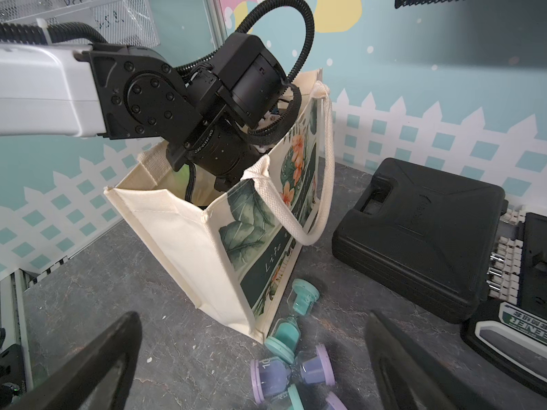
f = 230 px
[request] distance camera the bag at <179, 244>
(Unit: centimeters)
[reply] 24.8 centimetres
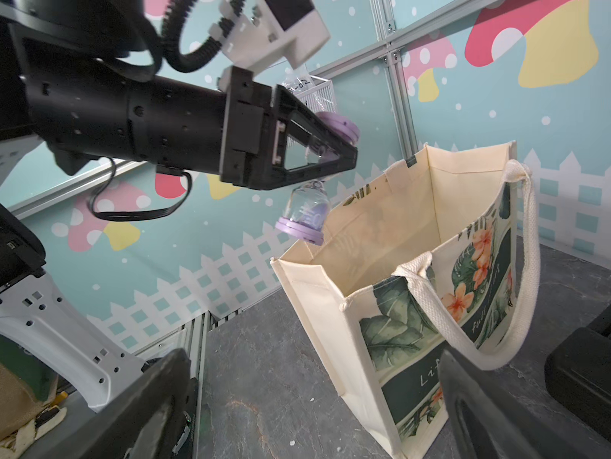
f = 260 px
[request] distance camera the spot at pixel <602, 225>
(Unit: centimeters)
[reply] 41.5 centimetres
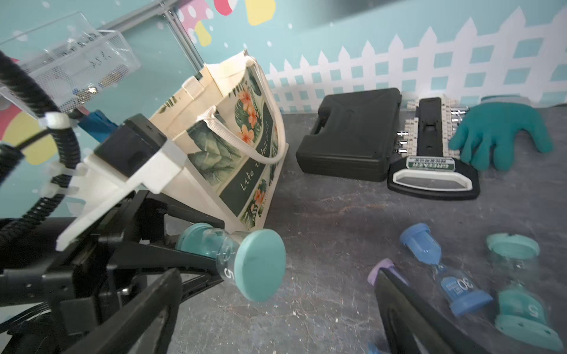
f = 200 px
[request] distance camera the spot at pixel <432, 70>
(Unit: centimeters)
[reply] 45.5 centimetres
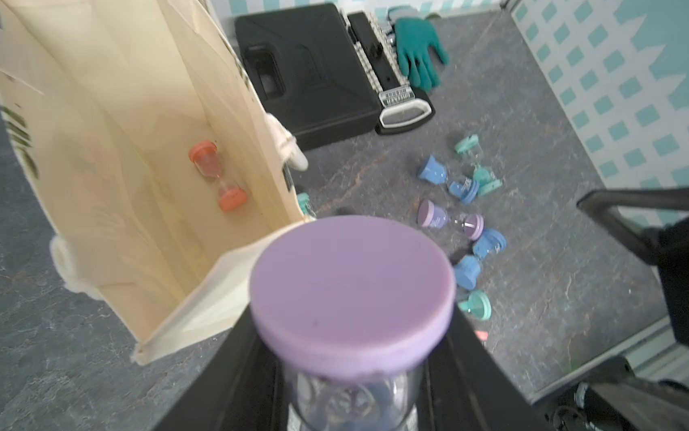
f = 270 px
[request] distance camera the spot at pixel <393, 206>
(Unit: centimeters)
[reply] 48.5 centimetres
